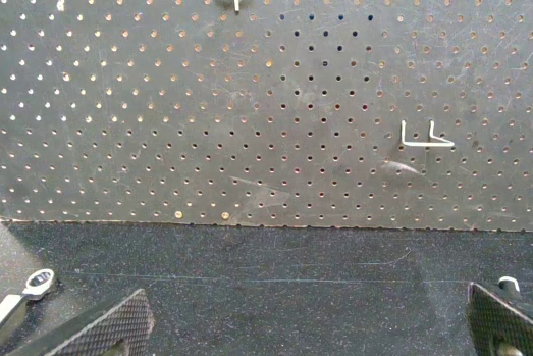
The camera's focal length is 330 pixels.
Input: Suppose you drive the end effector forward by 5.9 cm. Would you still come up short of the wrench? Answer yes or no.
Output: yes
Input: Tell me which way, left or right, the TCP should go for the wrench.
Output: left
